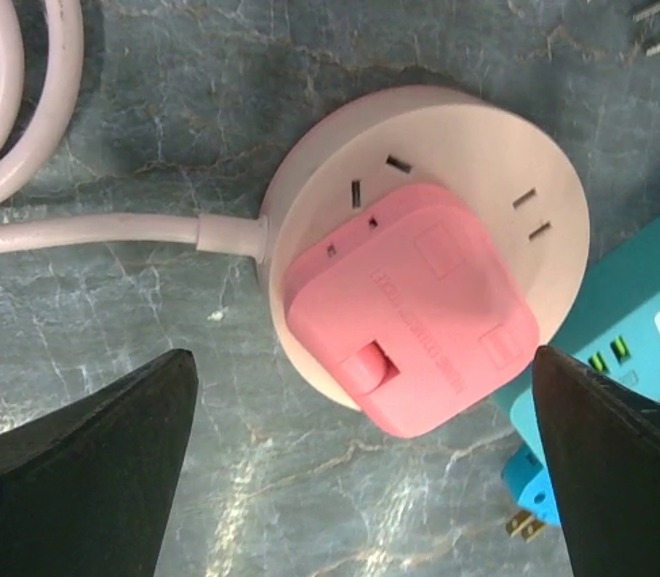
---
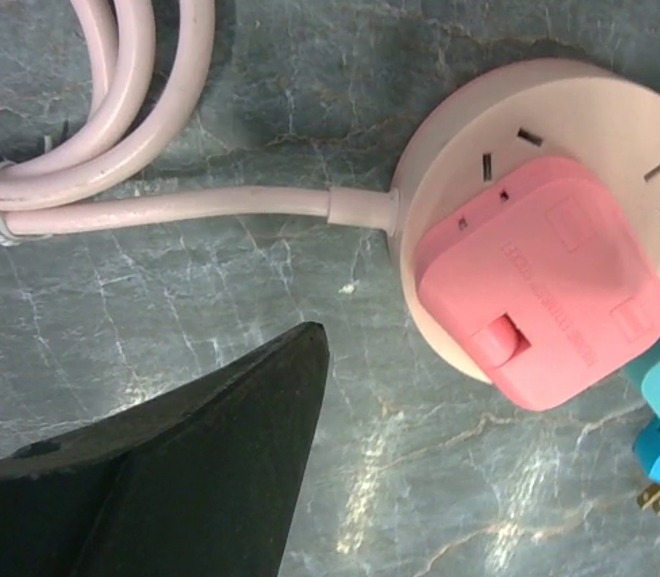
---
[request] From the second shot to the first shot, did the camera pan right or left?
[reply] right
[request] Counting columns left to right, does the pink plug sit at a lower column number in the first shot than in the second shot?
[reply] yes
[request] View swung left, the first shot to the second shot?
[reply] yes
